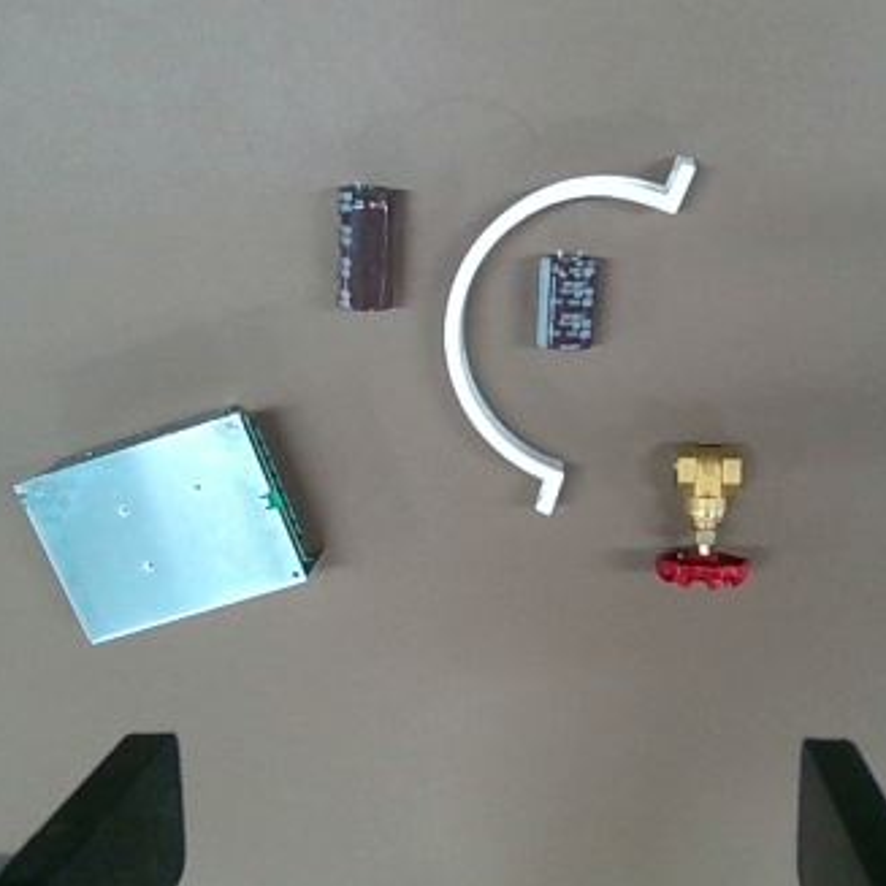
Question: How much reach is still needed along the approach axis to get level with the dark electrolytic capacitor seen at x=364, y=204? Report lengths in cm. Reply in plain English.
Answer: Moving straight along its axis, the tool tip reaches the level of the dark electrolytic capacitor seen at x=364, y=204 after 36.8 centimetres.

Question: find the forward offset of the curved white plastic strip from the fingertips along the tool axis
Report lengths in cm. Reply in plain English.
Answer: The approach-axis offset between the TCP and the curved white plastic strip is 36.9 centimetres.

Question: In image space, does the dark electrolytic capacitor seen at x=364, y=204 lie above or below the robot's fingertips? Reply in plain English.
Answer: The dark electrolytic capacitor seen at x=364, y=204 appears above the robot's fingertips in the shot.

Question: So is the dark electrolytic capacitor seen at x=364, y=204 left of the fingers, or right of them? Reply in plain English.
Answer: With the gripper as reference, the dark electrolytic capacitor seen at x=364, y=204 sits to the left.

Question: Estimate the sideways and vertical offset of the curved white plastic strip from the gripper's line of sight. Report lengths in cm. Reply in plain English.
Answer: The sideways and vertical offset from the gripper's axis to the curved white plastic strip is 5.7 centimetres to the right and 13.1 centimetres up.

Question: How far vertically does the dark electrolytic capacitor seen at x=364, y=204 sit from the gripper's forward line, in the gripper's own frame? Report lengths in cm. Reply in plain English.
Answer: According to the wrist camera, the dark electrolytic capacitor seen at x=364, y=204 sits relative to the claw's center line at 12.7 centimetres up.

